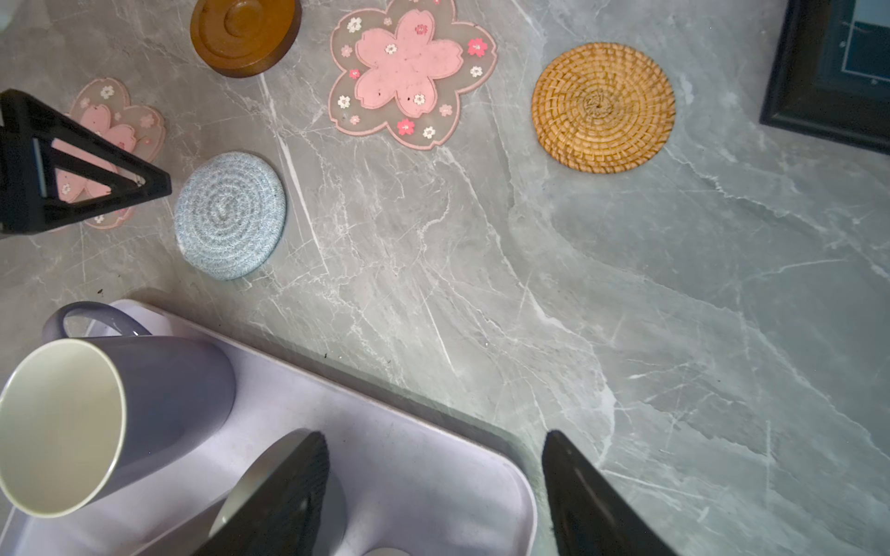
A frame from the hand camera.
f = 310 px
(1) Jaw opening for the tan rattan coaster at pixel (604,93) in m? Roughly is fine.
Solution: About 0.11 m
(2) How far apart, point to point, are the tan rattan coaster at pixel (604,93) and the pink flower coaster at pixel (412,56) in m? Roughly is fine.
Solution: About 0.16 m
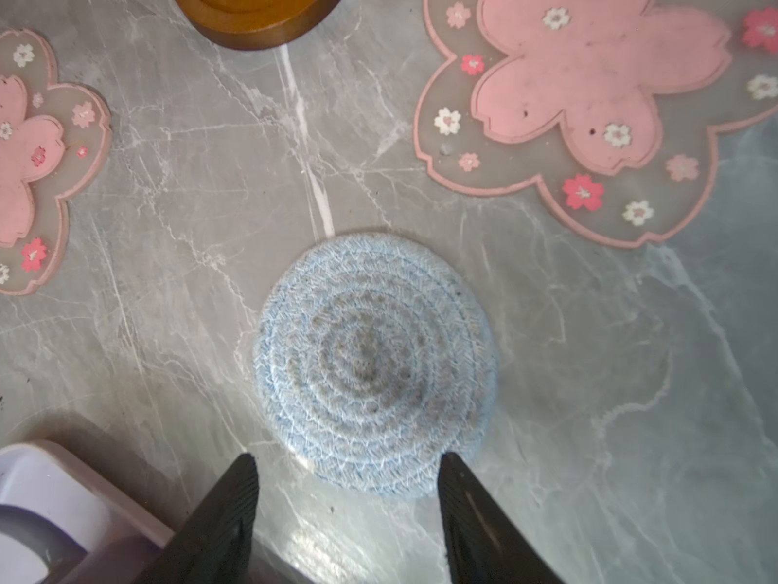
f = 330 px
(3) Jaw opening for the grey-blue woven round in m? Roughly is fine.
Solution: About 0.11 m
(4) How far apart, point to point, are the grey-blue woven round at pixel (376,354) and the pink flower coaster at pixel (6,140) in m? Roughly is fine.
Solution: About 0.25 m
